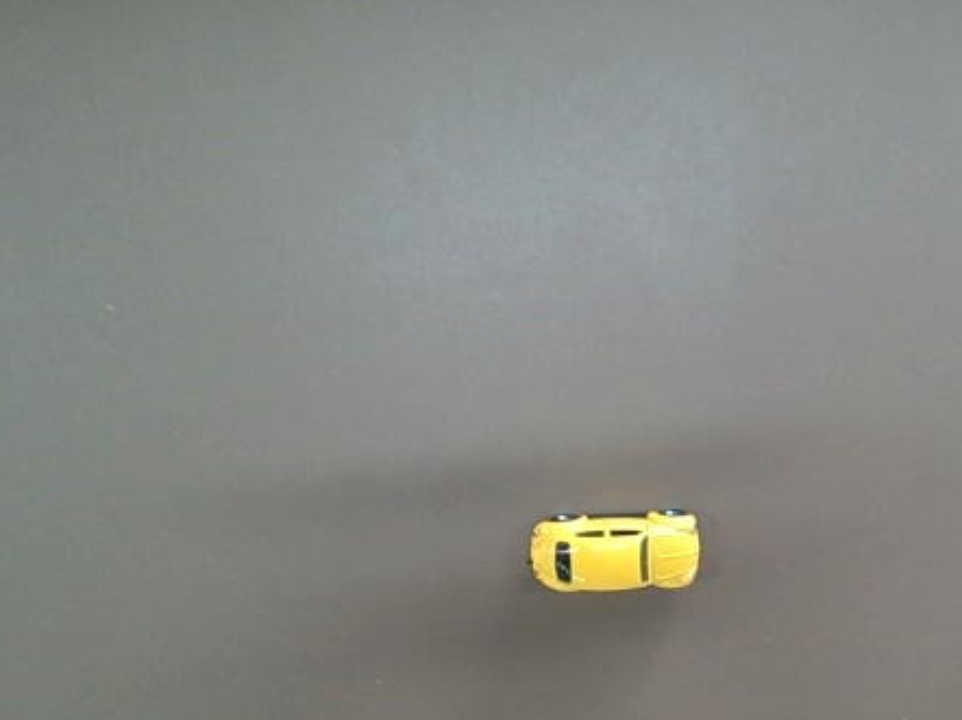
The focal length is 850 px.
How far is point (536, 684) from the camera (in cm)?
56.2
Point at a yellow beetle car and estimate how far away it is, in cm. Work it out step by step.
Location: (582, 551)
Edges: (529, 554), (699, 548)
Size in pixels = sqrt((699 - 529)^2 + (554 - 548)^2) = 170 px
Real size: about 10.5 cm
Distance from the camera = focal length * real size / size in pixels = 850 * 10.5 / 170 = 52.5 cm
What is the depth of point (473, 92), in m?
0.491
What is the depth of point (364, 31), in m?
0.482
